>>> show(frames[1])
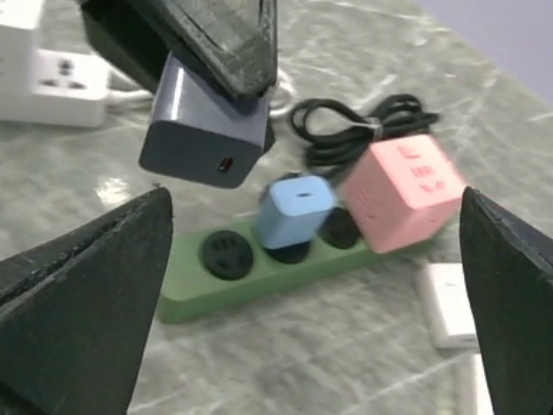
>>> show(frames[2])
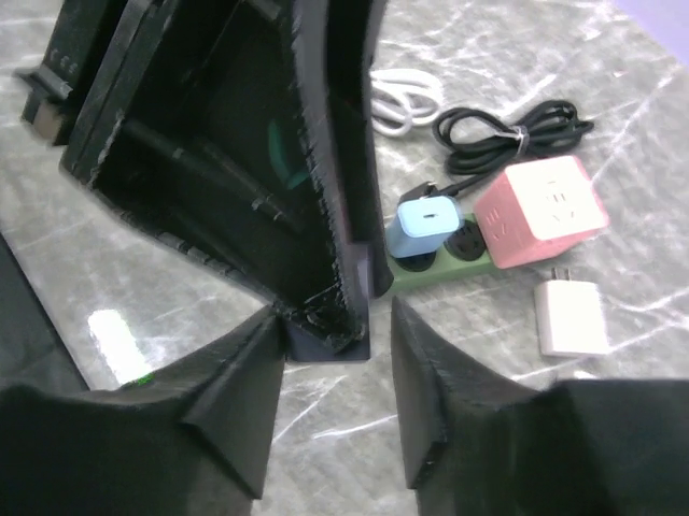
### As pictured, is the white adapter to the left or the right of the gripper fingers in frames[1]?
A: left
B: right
B

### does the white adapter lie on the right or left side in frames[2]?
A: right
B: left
A

